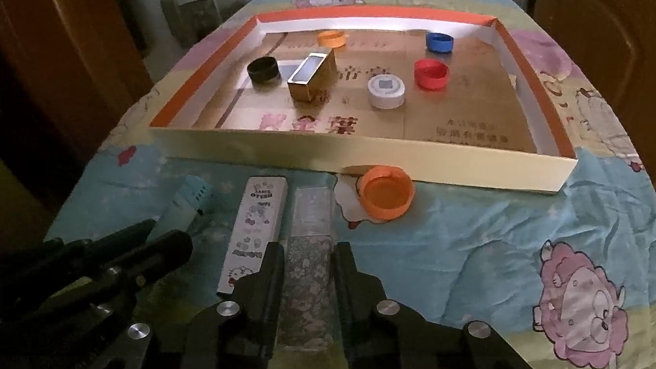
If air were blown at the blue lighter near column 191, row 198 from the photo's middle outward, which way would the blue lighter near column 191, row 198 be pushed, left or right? left
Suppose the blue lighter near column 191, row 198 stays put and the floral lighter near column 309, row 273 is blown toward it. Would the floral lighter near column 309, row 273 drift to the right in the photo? no
